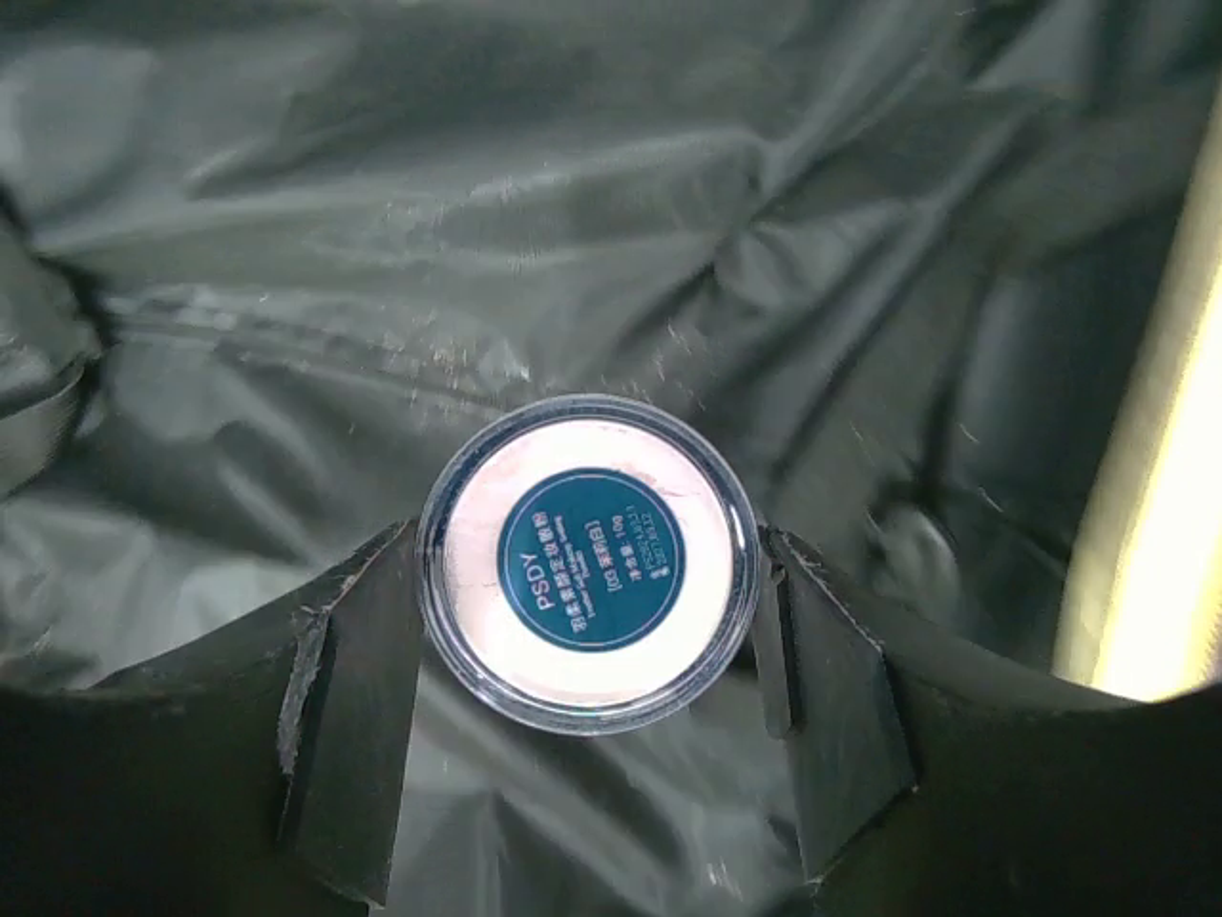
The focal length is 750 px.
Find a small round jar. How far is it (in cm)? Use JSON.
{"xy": [587, 549], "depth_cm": 13.2}
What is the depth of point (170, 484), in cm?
25.7
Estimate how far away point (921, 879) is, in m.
0.075
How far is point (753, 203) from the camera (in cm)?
20.9
